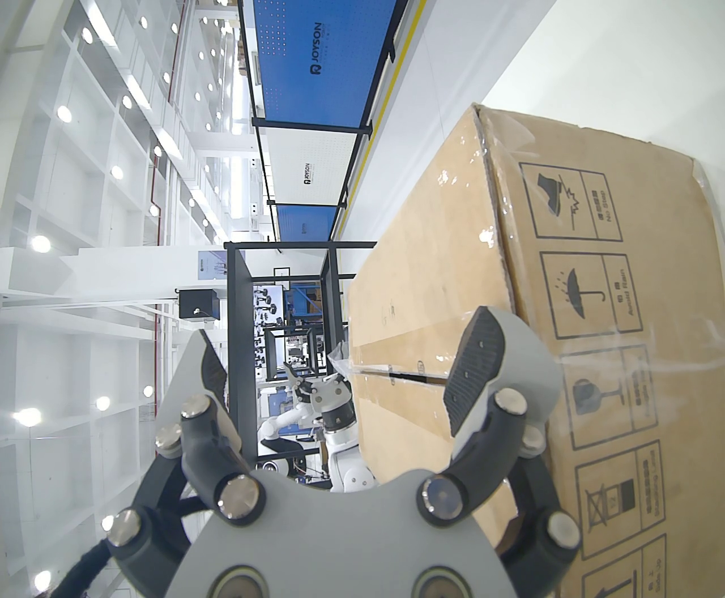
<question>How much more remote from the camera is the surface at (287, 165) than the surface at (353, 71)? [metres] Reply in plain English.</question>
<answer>The surface at (287, 165) is farther by 0.93 m.</answer>
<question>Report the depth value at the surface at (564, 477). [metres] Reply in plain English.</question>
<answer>About 0.10 m from the camera.</answer>
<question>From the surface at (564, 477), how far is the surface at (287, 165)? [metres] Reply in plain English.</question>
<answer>~3.48 m</answer>
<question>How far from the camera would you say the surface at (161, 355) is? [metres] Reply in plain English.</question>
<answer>Depth: 4.15 m.</answer>
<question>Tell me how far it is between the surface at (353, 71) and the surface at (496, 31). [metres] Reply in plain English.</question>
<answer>Roughly 1.45 m.</answer>
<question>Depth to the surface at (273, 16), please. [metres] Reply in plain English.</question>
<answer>It's roughly 1.67 m from the lens.</answer>
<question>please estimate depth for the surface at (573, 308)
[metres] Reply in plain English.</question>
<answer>Approximately 0.11 m.</answer>
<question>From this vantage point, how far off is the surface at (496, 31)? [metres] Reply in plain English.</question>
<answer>I'd estimate 1.03 m.</answer>
